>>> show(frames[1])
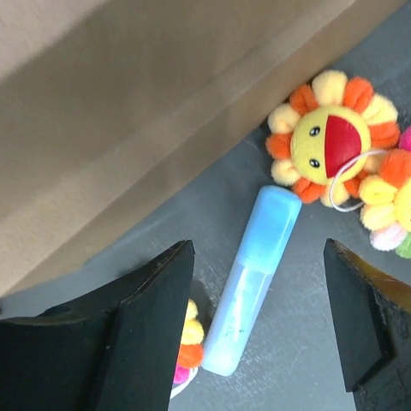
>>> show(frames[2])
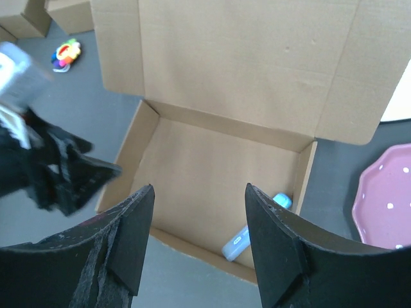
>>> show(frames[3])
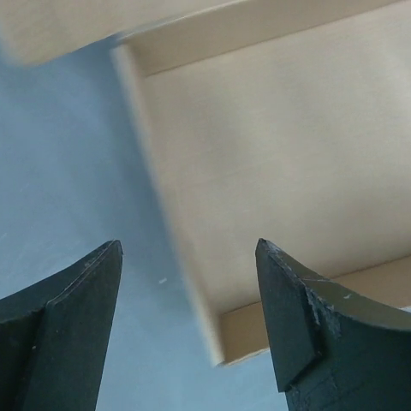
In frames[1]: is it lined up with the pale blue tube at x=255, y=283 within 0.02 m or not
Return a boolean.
false
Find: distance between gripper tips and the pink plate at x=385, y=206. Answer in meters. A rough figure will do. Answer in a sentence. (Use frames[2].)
From the fingertips, the distance to the pink plate at x=385, y=206 comes to 0.29 m.
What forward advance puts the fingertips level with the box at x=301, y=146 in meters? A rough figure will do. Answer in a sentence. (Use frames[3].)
The remaining forward travel before the fingers are even with the box at x=301, y=146 is 0.10 m.
